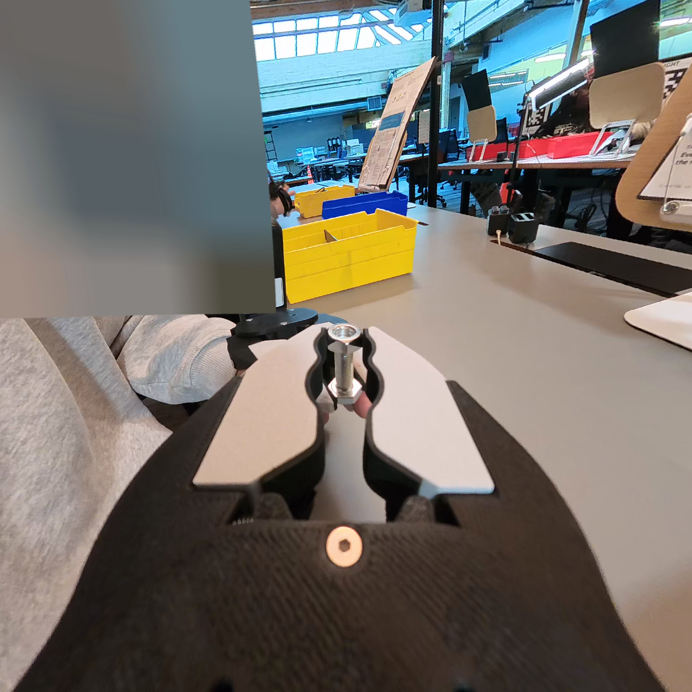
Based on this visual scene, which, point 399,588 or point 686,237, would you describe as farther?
point 686,237

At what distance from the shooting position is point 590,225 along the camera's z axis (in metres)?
2.176

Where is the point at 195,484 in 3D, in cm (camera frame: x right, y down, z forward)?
(-3.3, 3.0, 6.4)

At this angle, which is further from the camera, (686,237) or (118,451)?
(686,237)

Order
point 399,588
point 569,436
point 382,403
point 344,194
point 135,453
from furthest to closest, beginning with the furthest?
point 344,194 → point 135,453 → point 569,436 → point 382,403 → point 399,588

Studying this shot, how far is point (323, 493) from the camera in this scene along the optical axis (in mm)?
245

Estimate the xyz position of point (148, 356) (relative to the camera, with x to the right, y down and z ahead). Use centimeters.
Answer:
(-22.9, 1.3, 33.7)

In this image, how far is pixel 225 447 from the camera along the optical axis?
7.2 centimetres

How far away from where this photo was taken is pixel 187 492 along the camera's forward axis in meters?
0.062

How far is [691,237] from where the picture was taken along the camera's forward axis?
178.4 centimetres

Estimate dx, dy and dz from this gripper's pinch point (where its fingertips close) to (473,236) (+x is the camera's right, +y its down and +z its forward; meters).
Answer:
(0.340, -0.286, 0.629)

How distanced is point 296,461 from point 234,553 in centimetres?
2.2

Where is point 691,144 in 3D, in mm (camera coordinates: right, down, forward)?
(339, -197, 285)

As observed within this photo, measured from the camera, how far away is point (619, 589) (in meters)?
0.170

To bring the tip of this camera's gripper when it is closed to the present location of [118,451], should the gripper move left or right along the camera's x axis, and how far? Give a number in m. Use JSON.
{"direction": "left", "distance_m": 0.213}

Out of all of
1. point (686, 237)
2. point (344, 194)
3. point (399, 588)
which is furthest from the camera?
point (686, 237)

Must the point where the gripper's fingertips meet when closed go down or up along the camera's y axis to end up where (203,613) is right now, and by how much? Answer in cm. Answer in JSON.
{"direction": "down", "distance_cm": 4.7}

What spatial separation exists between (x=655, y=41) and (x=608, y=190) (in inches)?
22.48

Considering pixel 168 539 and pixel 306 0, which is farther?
pixel 306 0

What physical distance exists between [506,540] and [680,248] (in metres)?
2.938

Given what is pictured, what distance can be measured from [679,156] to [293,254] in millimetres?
482

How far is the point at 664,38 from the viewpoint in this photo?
4.987m

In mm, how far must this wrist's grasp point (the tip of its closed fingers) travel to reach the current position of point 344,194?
1465

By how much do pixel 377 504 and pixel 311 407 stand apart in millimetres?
185

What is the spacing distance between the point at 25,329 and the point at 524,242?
82.4 cm

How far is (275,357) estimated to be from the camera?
106 millimetres

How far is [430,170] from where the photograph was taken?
157.5 cm
